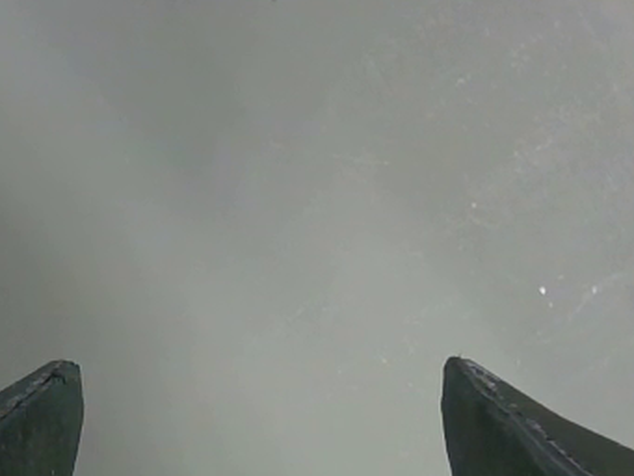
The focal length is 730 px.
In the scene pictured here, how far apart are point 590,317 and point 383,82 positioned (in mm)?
125

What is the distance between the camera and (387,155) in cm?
26.9

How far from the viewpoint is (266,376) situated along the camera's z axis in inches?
10.89

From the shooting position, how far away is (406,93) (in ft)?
0.871

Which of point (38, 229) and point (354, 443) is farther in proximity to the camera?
point (354, 443)

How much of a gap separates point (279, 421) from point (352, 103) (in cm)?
12.4

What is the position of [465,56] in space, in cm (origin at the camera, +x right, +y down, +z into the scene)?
(5.2, -6.4, 26.7)

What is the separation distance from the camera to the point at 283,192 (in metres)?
0.264

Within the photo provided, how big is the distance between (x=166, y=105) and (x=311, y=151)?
54 millimetres

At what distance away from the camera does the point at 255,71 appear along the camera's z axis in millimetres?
255

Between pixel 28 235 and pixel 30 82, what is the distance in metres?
0.053

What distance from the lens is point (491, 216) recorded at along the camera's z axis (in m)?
0.280

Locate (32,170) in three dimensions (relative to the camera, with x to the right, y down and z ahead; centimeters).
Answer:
(-9.9, -2.4, 24.7)

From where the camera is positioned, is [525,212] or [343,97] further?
[525,212]

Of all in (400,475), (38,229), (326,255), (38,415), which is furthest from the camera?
(400,475)

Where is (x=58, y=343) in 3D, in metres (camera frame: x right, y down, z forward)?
(-0.096, 0.039, 0.260)

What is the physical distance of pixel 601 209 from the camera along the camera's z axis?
0.943 ft

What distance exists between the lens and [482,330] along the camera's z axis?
289 mm

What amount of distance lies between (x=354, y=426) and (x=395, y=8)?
0.157 m

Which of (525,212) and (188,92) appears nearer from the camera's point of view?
(188,92)

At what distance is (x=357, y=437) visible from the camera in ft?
0.945

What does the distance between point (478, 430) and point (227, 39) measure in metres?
0.172

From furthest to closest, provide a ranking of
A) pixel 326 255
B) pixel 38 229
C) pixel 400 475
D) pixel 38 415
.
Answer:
pixel 400 475
pixel 326 255
pixel 38 229
pixel 38 415
